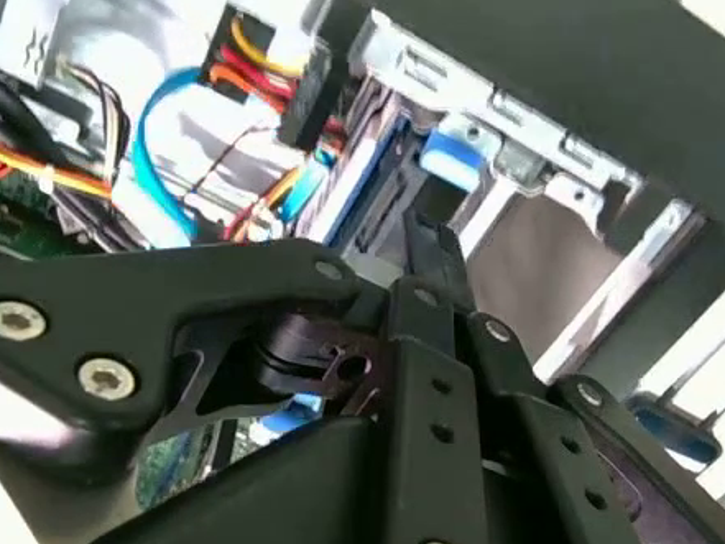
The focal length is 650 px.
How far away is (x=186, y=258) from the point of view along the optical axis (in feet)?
0.322

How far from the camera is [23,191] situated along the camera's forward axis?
1.093ft

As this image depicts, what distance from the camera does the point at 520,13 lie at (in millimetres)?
145

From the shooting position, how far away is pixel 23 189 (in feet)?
1.091

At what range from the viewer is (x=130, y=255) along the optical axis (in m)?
0.092

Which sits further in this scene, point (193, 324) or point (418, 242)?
point (418, 242)

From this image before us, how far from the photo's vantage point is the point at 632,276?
0.182 meters

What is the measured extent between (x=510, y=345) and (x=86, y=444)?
0.268 ft

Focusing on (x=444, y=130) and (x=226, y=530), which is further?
(x=444, y=130)

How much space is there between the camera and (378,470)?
77mm

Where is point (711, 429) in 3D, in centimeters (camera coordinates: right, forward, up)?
(23.2, 42.2, -10.5)

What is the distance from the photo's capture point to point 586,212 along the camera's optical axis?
0.184 metres

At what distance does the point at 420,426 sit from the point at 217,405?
0.040m

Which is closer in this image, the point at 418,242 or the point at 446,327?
the point at 446,327

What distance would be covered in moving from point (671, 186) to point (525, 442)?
0.099 meters

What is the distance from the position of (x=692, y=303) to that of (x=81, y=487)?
0.164 metres

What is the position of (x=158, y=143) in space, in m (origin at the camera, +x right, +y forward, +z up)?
(-0.105, 0.340, 0.066)

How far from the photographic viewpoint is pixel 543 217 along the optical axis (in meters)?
0.293

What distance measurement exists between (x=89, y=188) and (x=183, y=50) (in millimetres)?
105

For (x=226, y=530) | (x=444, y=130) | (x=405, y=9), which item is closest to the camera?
(x=226, y=530)

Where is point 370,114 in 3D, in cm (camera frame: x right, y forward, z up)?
(0.3, 22.4, 5.4)

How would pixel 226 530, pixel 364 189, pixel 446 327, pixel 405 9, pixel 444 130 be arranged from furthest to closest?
pixel 364 189 → pixel 444 130 → pixel 405 9 → pixel 446 327 → pixel 226 530

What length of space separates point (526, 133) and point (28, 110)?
0.180m
